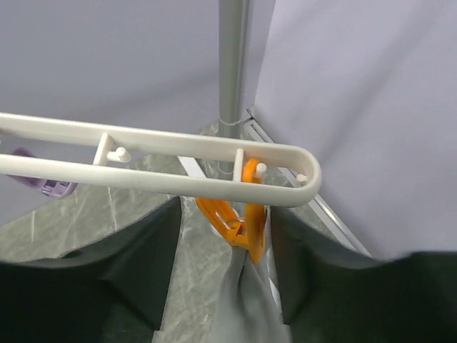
Relative to the gripper, the grey fabric at pixel (245, 279) is on the right.
